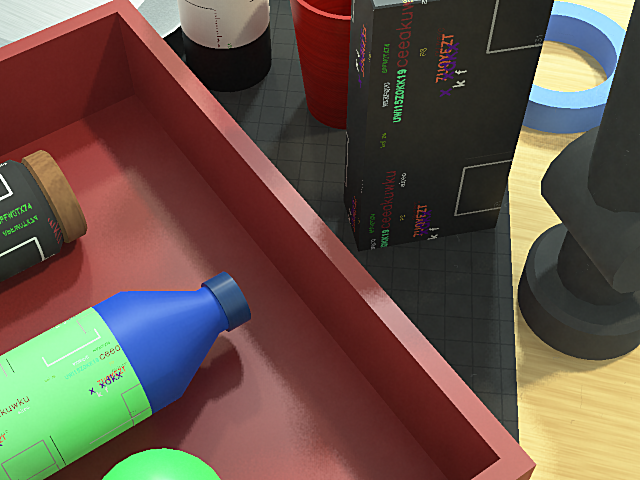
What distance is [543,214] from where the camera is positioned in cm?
58.8

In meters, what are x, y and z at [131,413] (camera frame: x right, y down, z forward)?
(-0.093, 0.085, 0.463)

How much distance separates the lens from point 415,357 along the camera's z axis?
44.2 cm

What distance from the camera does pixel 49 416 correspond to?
0.441m

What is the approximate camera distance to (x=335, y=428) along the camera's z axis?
498mm

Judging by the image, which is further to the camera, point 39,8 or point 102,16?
point 39,8

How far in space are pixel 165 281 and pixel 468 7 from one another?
240mm

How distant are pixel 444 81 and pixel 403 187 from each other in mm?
80

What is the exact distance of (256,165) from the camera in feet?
1.677

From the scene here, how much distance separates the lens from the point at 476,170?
20.82 inches

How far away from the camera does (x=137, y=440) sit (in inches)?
19.45

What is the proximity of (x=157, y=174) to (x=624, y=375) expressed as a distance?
307 millimetres

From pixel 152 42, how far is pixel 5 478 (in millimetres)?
268

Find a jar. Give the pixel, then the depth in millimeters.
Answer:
[35, 212], 518 millimeters

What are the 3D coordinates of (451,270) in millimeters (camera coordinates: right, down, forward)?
(79, 18, 562)

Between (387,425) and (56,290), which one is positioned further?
(56,290)

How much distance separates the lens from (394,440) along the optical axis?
49.5 centimetres

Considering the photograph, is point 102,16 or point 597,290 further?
point 102,16
